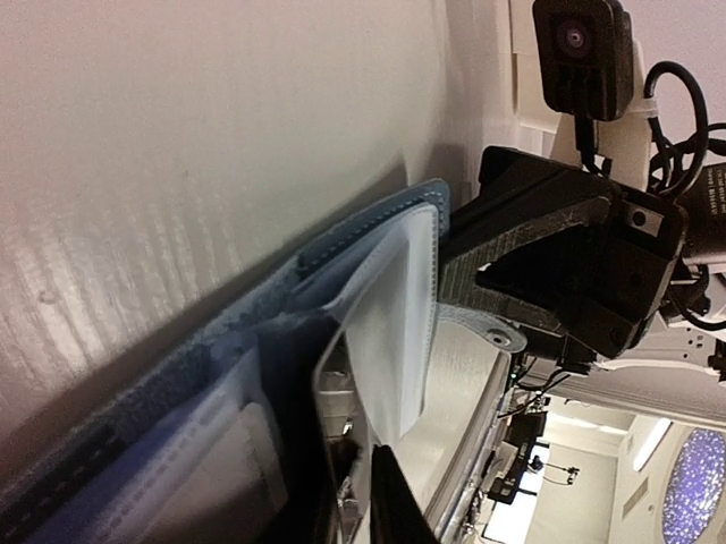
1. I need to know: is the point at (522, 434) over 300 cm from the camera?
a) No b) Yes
a
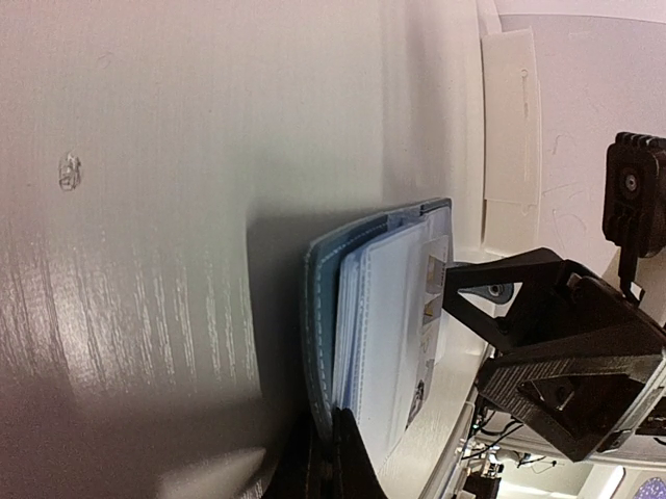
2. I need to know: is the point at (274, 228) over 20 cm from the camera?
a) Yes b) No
b
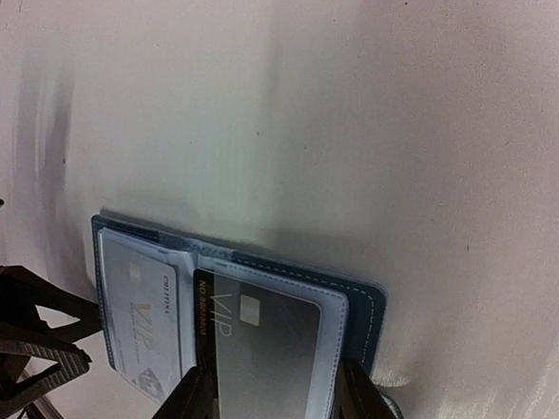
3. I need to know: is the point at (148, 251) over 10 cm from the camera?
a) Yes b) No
a
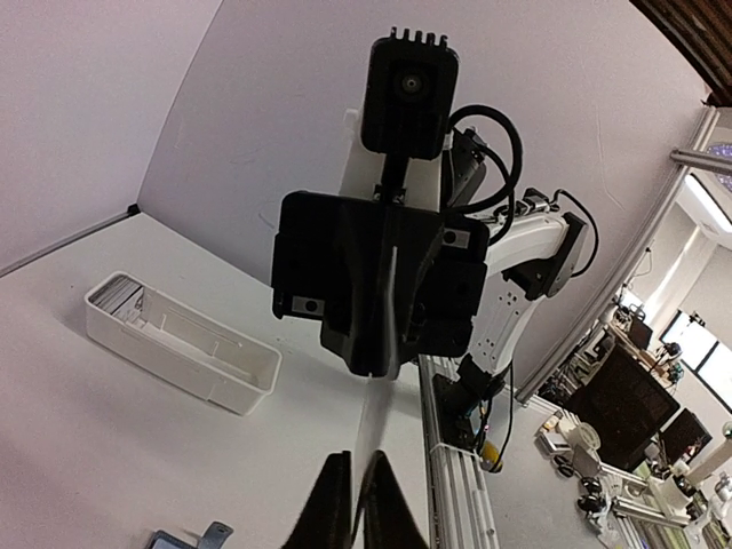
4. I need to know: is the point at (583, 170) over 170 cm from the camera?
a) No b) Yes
a
